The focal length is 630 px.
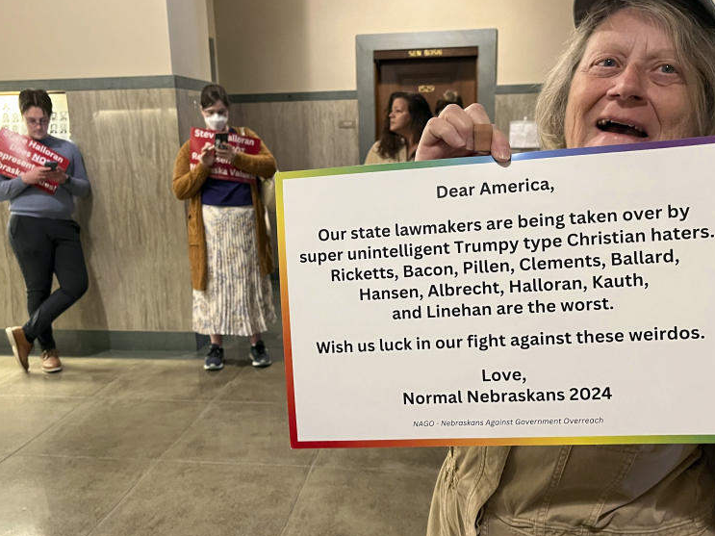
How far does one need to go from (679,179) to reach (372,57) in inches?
201

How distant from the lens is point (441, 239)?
0.71 meters

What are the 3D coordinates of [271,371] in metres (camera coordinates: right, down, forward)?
(-0.50, 0.60, 3.62)

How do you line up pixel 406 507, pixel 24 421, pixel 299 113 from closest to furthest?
pixel 406 507 → pixel 24 421 → pixel 299 113

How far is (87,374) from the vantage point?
12.0 ft

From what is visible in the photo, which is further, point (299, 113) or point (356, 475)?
point (299, 113)

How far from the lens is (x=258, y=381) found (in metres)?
3.46

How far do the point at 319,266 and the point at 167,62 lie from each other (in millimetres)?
3441

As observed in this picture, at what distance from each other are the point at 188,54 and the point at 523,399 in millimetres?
3814

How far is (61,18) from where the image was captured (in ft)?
12.5

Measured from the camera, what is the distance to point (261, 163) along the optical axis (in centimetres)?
345

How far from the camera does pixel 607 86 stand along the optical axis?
2.54ft

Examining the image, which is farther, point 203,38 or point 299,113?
point 299,113

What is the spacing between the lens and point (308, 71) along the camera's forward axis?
221 inches

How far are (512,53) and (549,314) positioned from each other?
203 inches

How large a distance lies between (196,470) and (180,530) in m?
0.42

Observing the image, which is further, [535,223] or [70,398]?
[70,398]

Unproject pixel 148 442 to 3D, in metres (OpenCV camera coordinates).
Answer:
(-0.92, 0.77, 2.76)

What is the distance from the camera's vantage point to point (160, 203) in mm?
3922

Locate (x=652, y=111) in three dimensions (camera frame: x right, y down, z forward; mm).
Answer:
(352, -187, 754)

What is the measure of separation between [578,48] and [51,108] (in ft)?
11.7

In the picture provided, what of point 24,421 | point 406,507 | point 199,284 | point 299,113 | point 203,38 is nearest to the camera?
point 406,507

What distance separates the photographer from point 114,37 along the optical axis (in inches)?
149
